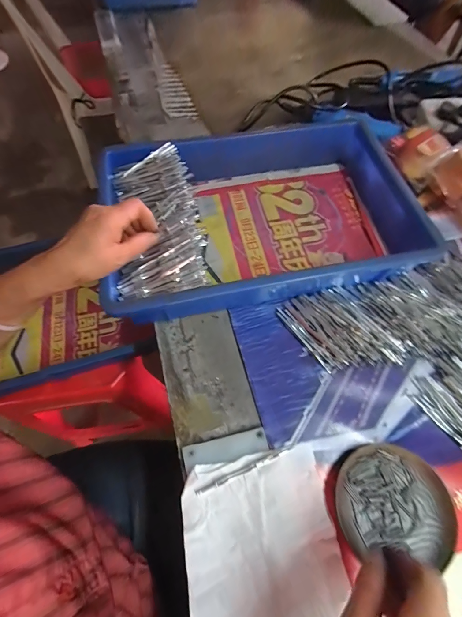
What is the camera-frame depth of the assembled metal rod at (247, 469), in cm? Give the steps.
Opposite edges: (194, 493), (286, 447)
Real size parallel to the image plane ≈ 10.9 cm
Size in the image = √((286 − 194)² + (493 − 447)²) = 103 px
Focal length ≈ 290 px
Depth = focal length × real size / size in the image = 290 × 10.9 / 103 = 30.7 cm
